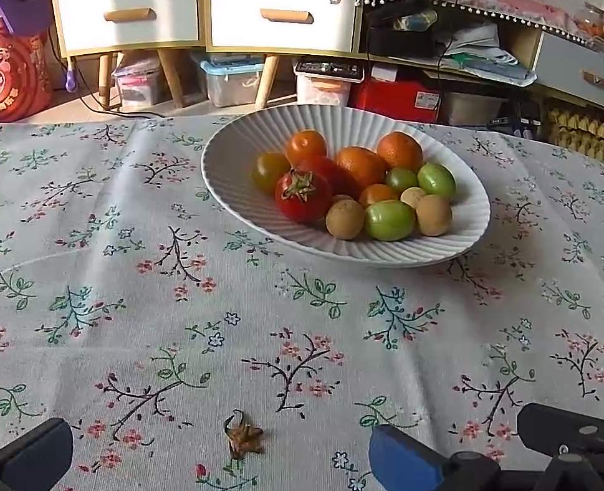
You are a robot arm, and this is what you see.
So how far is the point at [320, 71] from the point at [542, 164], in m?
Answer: roughly 0.820 meters
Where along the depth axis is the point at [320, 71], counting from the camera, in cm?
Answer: Roughly 117.4 centimeters.
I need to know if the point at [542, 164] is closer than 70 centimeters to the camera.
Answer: Yes
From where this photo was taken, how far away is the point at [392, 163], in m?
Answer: It's roughly 0.348 meters from the lens.
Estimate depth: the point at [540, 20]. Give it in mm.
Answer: Roughly 1060 millimeters.
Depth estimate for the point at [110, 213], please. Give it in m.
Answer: I'd say 0.322 meters.
